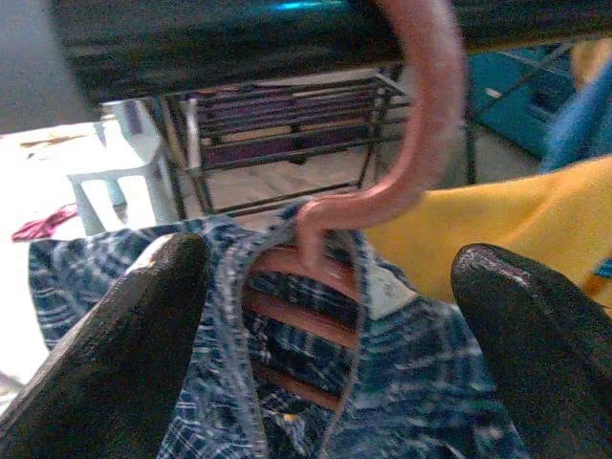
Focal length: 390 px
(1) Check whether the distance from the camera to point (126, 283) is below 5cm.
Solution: No.
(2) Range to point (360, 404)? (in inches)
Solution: 4.3in from the camera.
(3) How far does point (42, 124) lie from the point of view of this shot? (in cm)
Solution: The camera is 7.2cm from point (42, 124).
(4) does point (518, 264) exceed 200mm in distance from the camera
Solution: No.
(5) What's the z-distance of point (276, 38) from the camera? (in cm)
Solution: 7.1cm, roughly.
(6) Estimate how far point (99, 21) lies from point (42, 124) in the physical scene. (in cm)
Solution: The distance is about 2.3cm.
